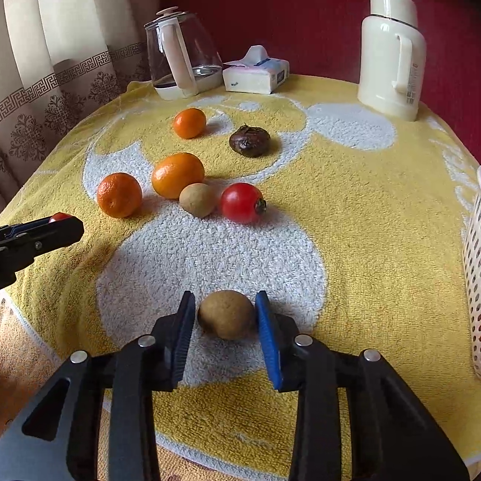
I'm about to grab the tomato near (243, 202). How wide is it?
Answer: 3.1 cm
Can the hand, opened 4 cm, get around the small tan fruit near (197, 199)? (Y/N)
Answer: Y
What's the distance to the tangerine near (118, 190) from the camera position?
Answer: 16.8 cm
